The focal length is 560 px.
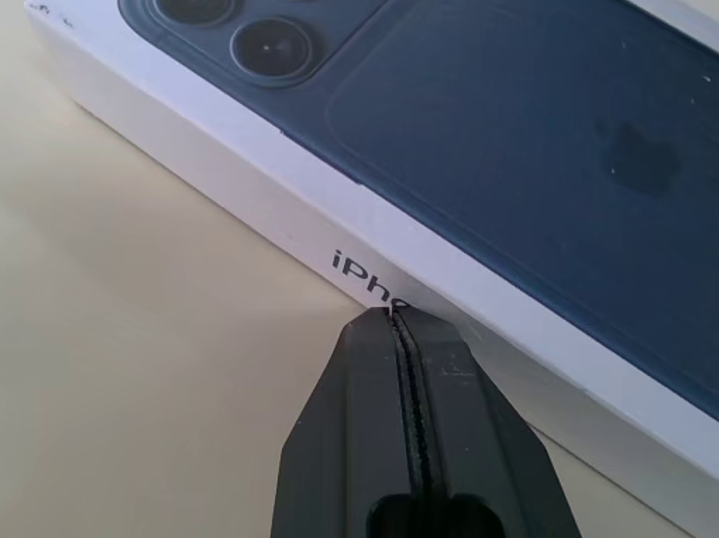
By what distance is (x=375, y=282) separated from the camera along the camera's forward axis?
0.094 meters

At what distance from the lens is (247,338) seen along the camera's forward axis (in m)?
0.105

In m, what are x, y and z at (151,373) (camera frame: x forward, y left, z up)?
(0.099, 0.038, -0.019)

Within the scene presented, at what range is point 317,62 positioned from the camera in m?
0.098

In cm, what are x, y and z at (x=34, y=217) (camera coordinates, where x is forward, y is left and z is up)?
(10.8, 6.5, 1.0)

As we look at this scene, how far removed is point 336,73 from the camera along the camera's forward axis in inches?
3.82

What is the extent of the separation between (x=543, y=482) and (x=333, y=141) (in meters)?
0.059

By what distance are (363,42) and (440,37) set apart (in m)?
0.015

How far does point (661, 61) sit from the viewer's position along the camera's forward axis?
11.0 centimetres

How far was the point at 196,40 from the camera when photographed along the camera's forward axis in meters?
0.096

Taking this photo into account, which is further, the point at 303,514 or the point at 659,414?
the point at 659,414

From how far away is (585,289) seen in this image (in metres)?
0.088

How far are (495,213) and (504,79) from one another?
0.094ft

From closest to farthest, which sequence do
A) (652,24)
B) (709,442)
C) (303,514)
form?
(303,514) → (709,442) → (652,24)

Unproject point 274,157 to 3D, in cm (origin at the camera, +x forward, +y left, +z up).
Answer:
(8.9, 1.4, 1.8)

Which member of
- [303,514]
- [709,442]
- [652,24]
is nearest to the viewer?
[303,514]

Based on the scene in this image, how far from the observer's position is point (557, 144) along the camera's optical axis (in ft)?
0.323

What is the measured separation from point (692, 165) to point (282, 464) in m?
0.089

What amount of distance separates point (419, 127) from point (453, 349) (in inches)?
1.59

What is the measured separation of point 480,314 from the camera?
0.084 metres

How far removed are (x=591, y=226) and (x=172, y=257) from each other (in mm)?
77

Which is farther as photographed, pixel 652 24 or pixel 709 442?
pixel 652 24
